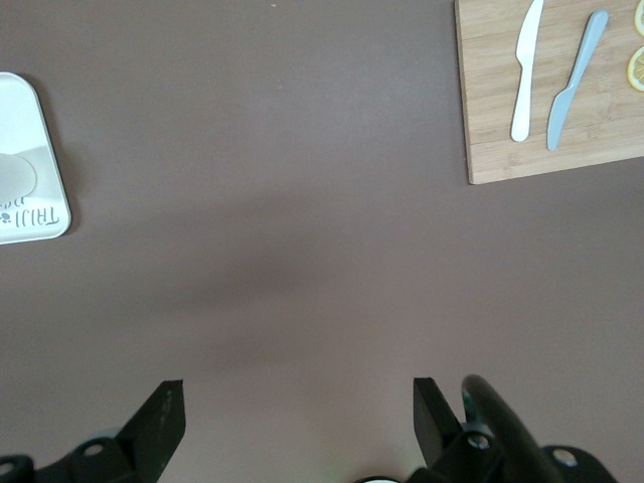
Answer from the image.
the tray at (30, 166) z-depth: 0.525 m
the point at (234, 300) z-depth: 0.584 m
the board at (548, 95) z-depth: 0.517 m
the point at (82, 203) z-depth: 0.544 m
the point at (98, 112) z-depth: 0.515 m
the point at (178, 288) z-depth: 0.577 m
